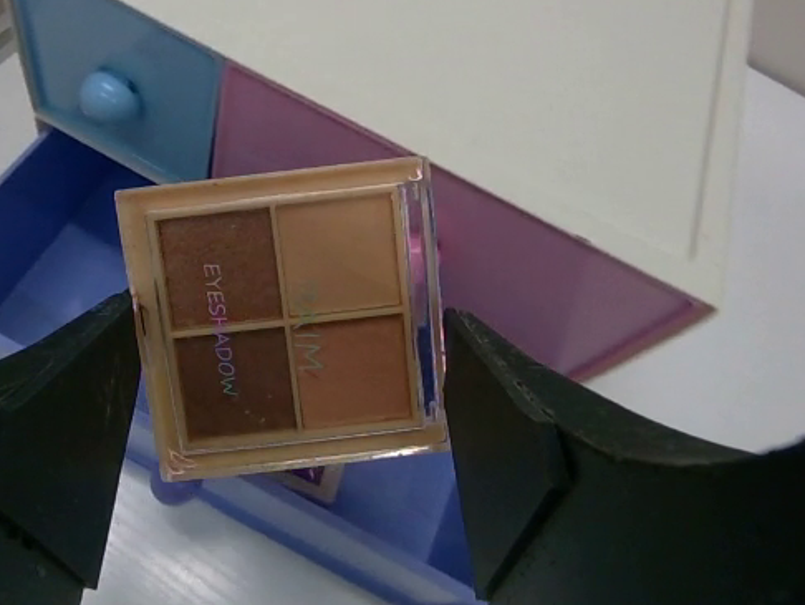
Prompt: Check which of the pinkish-tan four-pan eyeshadow palette and the pink drawer at x=285, y=118 is farther from the camera. Answer in a sentence.
Response: Between the pink drawer at x=285, y=118 and the pinkish-tan four-pan eyeshadow palette, the one that lies farther from the camera is the pink drawer.

Prompt: how wide is the pinkish-tan four-pan eyeshadow palette, more than 45 millimeters? Yes or no?
Response: Yes

Prompt: Tell me how far it is between the pinkish-tan four-pan eyeshadow palette at x=285, y=319 and the white box at x=451, y=30. Answer in a sentence.
Response: The actual distance between the pinkish-tan four-pan eyeshadow palette and the white box is close to 119 millimeters.

Prompt: distance from the closed light-blue drawer at x=113, y=80 to the pink drawer at x=285, y=118? Answer in a sentence.
Response: The direct distance between the closed light-blue drawer at x=113, y=80 and the pink drawer at x=285, y=118 works out to 62 millimeters.

